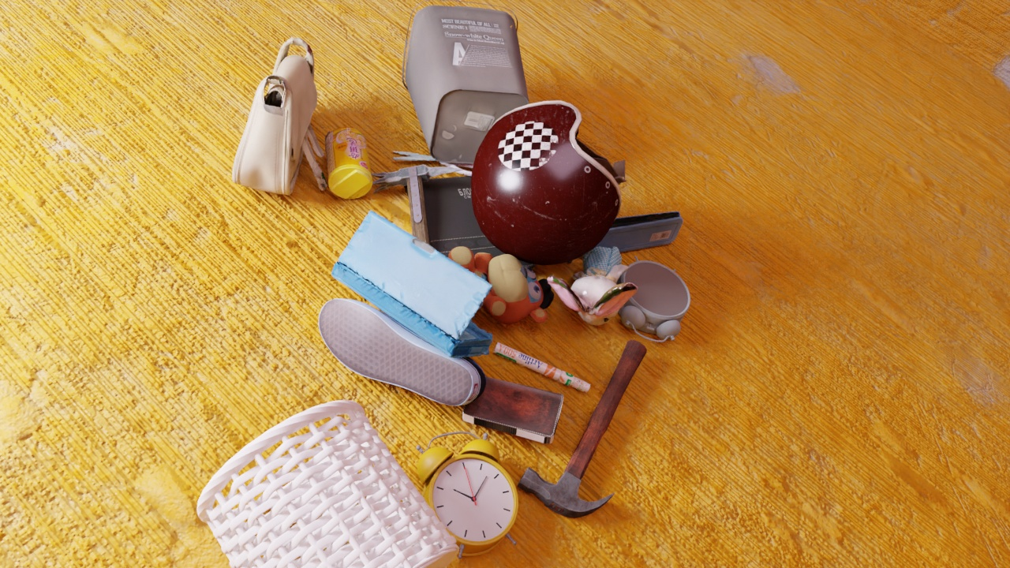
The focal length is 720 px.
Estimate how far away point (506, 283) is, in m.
1.007
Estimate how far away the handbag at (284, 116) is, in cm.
110.0
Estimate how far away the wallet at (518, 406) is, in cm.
95.8
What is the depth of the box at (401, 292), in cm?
95.7
